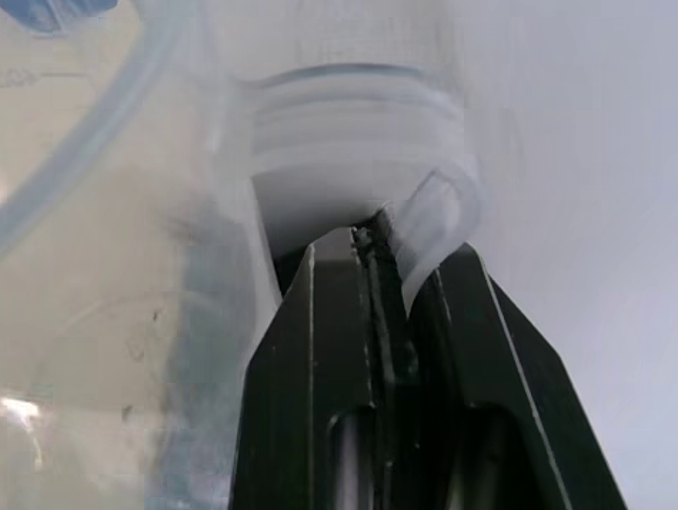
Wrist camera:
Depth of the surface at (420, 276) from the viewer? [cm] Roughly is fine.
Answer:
The depth is 7 cm.
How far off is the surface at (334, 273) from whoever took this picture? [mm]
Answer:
Its depth is about 69 mm.
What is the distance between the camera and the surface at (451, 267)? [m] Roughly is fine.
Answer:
I'd say 0.07 m.
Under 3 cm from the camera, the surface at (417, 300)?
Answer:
No
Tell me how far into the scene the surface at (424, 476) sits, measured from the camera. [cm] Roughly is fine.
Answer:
Roughly 6 cm.
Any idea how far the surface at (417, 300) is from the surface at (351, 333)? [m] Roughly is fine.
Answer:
Roughly 0.01 m.
